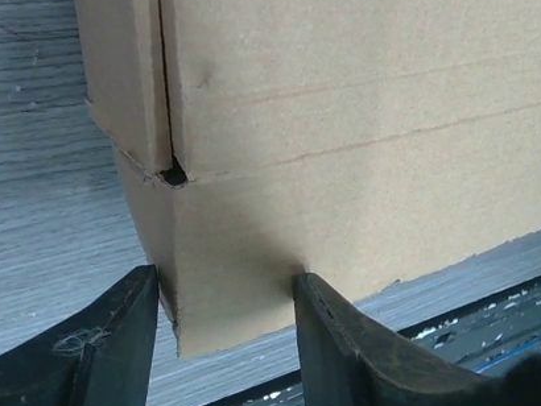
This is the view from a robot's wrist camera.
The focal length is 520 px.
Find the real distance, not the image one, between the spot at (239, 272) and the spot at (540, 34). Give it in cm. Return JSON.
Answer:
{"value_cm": 11.1}
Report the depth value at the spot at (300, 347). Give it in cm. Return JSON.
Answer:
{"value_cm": 13.4}
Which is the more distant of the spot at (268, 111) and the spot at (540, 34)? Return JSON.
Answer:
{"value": "spot at (540, 34)"}
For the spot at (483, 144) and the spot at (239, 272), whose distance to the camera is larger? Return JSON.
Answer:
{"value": "spot at (483, 144)"}
